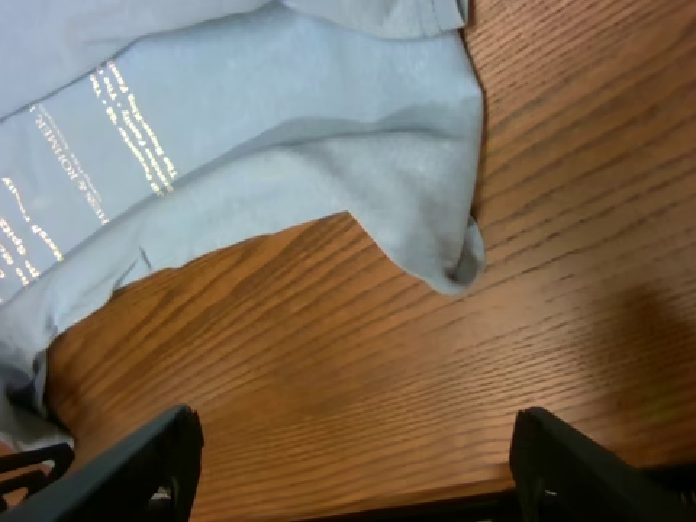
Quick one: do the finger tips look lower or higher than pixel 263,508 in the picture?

Higher

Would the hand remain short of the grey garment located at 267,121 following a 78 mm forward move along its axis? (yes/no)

Yes

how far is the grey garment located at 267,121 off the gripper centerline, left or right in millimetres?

Left 46 mm

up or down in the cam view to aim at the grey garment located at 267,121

Up

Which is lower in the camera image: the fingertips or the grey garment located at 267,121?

The fingertips

